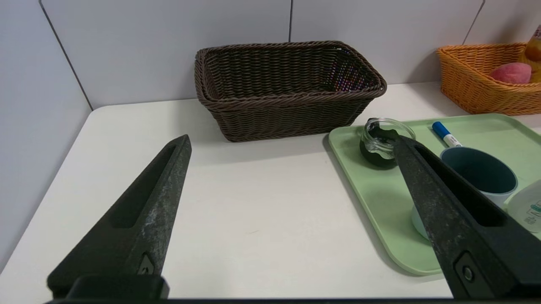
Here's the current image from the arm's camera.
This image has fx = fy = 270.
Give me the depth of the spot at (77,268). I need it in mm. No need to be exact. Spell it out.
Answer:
sixty-three millimetres
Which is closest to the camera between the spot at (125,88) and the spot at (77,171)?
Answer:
the spot at (77,171)
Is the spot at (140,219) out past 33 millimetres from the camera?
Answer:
yes
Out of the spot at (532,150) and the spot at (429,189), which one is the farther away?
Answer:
the spot at (532,150)
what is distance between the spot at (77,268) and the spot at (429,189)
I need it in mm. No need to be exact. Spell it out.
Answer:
one hundred seven millimetres
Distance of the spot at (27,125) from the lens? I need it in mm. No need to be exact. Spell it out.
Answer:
three hundred sixty-six millimetres
